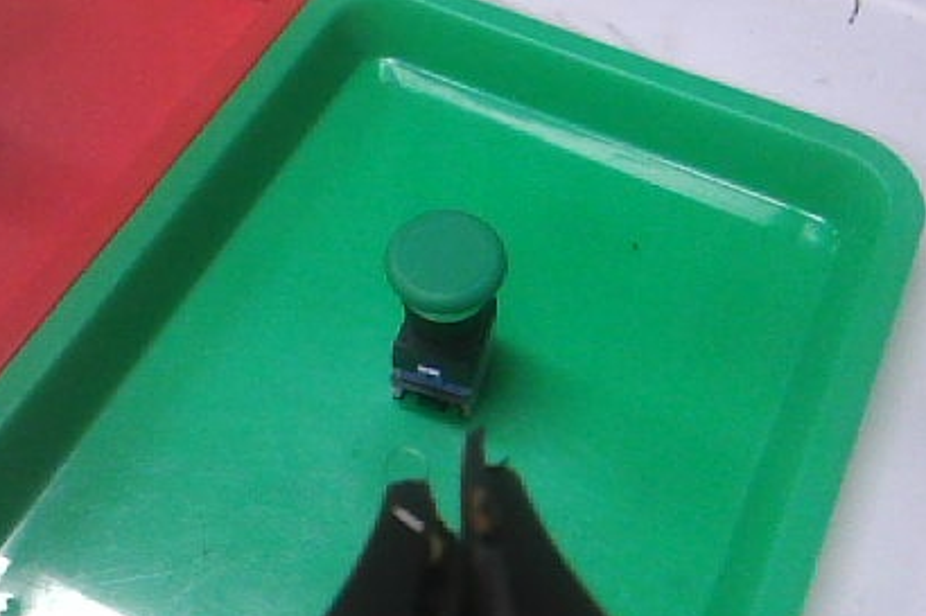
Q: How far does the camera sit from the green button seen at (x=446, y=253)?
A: approx. 34.2 centimetres
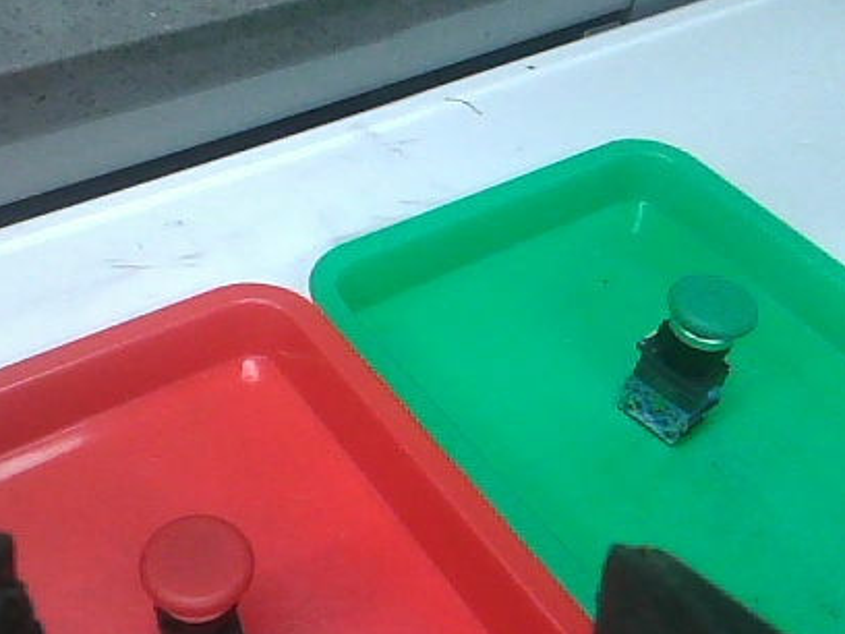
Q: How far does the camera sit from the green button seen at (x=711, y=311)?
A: approx. 43.1 centimetres
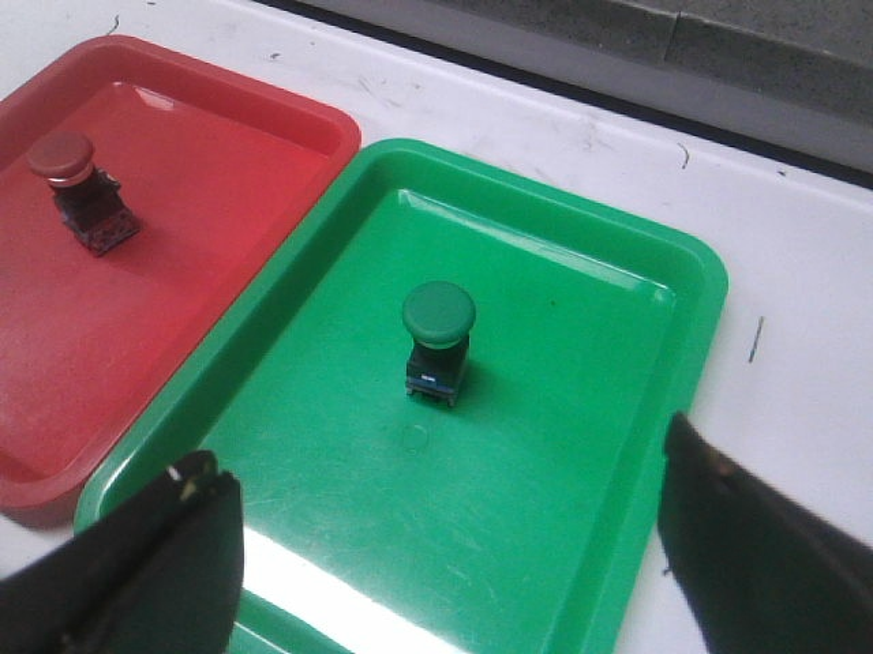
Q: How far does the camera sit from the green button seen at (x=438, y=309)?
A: approx. 34.1 centimetres
